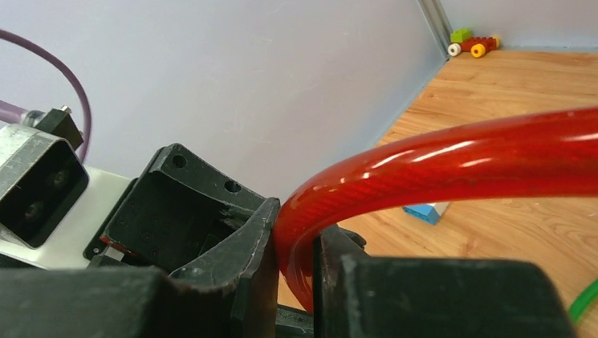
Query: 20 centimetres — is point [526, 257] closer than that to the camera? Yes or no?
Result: no
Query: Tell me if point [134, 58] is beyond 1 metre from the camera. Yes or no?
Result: no
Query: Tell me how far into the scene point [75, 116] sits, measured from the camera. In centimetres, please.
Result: 56.5 centimetres
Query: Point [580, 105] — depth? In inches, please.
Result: 20.9 inches
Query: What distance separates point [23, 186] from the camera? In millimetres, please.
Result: 140 millimetres
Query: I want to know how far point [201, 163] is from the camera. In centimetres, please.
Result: 19.9 centimetres
